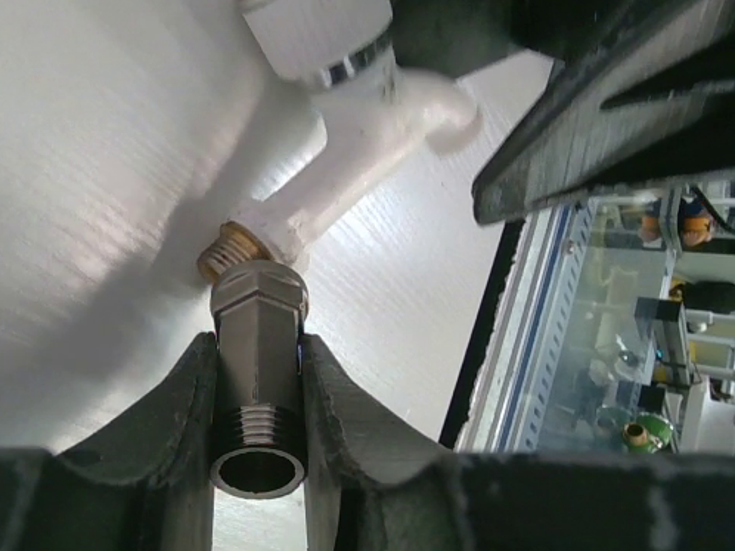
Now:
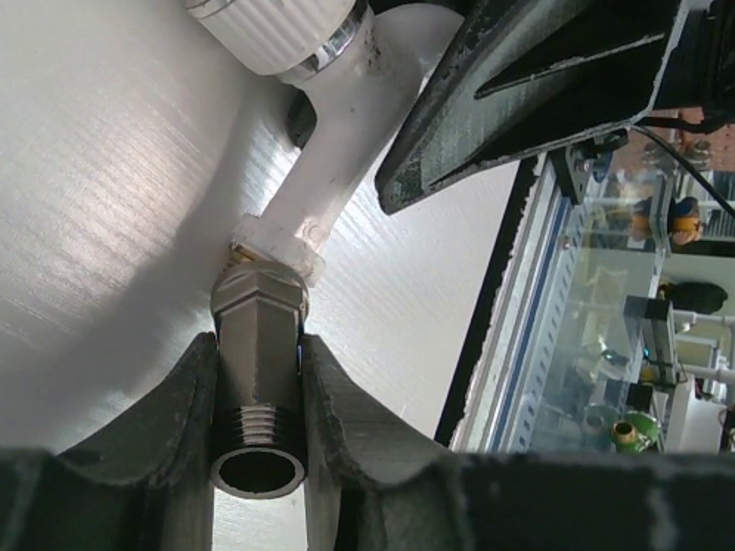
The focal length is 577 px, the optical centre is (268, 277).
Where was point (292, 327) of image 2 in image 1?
on the gripper
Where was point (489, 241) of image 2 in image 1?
[491, 248]
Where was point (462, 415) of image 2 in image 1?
[467, 418]
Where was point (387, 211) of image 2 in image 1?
moved
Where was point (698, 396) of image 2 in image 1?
[715, 397]
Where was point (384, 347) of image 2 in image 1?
[386, 353]
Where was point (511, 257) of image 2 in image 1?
[514, 263]
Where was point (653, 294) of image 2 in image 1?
[664, 295]
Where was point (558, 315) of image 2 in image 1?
[564, 319]
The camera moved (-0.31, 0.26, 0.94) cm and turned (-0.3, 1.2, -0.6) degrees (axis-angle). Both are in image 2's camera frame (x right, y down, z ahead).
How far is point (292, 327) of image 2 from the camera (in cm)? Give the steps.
Match in image 1: it moves with the camera, so can't triangulate
Depth by eye: about 13.7 cm
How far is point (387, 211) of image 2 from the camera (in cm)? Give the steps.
Match in image 1: it moved, so can't triangulate
Depth by eye: about 15.5 cm
